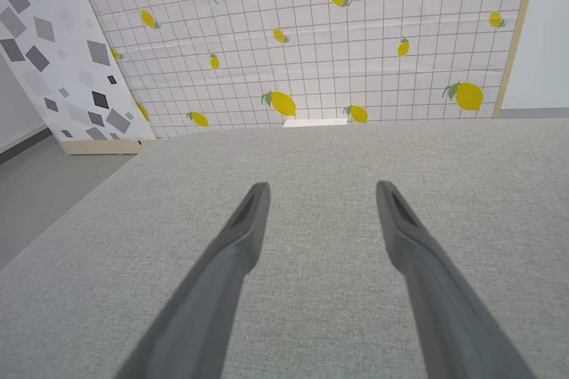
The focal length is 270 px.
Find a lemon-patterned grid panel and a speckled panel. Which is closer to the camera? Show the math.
Lemon-patterned grid panel: at (313, 49), depth ≈ 80.1 cm
Speckled panel: at (55, 60), depth ≈ 96.6 cm
Comparison: 80.1 < 96.6
Closer: lemon-patterned grid panel
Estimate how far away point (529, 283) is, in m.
0.166
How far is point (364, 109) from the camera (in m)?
0.885
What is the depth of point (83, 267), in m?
0.232
